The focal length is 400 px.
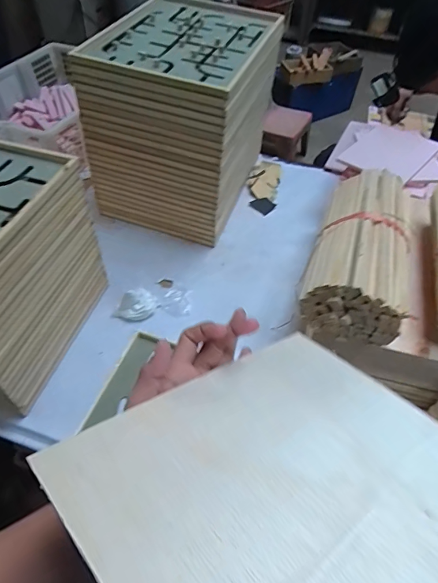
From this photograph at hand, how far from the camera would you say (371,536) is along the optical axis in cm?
25.5

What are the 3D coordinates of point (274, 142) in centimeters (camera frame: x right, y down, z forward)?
(36.9, -99.7, 266.9)

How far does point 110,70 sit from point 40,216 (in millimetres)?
325

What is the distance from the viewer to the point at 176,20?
0.875 metres

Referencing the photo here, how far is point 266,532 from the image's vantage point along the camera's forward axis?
0.245 m

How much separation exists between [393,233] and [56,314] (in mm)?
566

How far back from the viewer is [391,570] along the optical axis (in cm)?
23.9

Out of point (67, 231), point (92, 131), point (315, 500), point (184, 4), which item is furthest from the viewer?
point (184, 4)

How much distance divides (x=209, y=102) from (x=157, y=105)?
11.1 cm

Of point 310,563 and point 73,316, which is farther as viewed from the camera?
point 73,316

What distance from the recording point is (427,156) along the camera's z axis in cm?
93.0

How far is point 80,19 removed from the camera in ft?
5.042

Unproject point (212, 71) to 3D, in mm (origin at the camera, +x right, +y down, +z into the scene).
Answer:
(-13, -413, 741)

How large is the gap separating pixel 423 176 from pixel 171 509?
899 millimetres

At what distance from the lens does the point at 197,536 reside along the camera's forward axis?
0.231 metres

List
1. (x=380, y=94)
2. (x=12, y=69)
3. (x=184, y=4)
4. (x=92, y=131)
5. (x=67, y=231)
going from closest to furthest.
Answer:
(x=67, y=231) < (x=92, y=131) < (x=184, y=4) < (x=380, y=94) < (x=12, y=69)

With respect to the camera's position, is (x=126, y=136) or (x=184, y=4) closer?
(x=126, y=136)

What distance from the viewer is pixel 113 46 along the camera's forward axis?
772mm

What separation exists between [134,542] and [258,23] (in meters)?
0.980

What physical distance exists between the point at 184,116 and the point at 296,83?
2151 mm

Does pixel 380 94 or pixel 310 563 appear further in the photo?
pixel 380 94

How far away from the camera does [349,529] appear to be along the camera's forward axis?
257mm

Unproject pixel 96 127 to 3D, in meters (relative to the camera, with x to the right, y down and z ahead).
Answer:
(-0.251, -0.337, 0.807)
